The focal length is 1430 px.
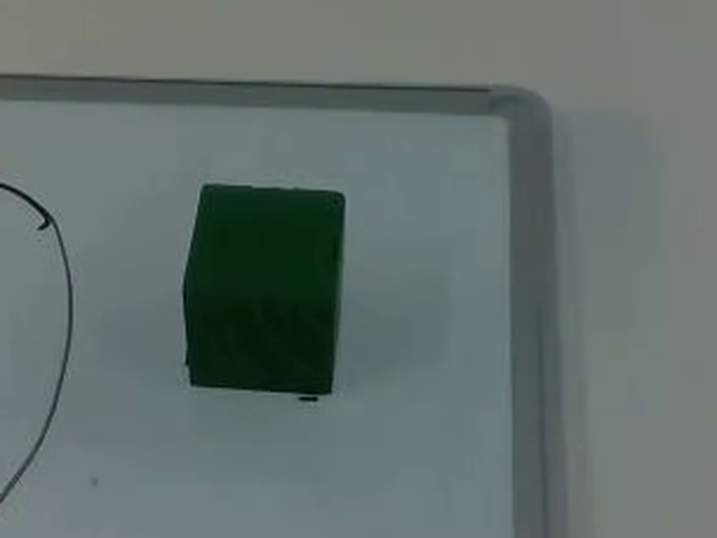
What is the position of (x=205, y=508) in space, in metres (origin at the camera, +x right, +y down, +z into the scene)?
(-0.048, 0.076, 0.449)

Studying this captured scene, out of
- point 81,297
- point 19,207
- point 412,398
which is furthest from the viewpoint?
point 19,207

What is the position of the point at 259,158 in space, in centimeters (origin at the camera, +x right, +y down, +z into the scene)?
(-3.9, -4.4, 57.0)

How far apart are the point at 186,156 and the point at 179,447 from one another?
14.8 cm

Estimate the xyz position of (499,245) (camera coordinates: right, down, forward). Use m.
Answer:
(0.052, -0.009, 0.537)

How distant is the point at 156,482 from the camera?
456mm

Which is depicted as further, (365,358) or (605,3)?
(605,3)

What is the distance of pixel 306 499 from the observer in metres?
0.452

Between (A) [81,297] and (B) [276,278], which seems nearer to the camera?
(B) [276,278]

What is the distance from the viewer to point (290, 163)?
569mm

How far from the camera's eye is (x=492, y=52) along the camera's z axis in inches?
24.52

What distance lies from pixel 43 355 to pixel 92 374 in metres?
0.020

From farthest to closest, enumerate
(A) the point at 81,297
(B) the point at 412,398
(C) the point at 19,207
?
(C) the point at 19,207
(A) the point at 81,297
(B) the point at 412,398

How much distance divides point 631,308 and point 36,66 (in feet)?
0.896

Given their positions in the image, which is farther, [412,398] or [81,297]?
[81,297]

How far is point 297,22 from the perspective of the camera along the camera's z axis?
2.093ft

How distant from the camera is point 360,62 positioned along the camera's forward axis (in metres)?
0.617

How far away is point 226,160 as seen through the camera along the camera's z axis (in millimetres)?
570

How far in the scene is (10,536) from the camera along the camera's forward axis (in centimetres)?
44.0

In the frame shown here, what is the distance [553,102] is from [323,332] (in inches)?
7.40

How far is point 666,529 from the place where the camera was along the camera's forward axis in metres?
0.448

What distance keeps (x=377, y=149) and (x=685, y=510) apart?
0.198m

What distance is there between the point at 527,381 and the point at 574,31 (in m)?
0.205
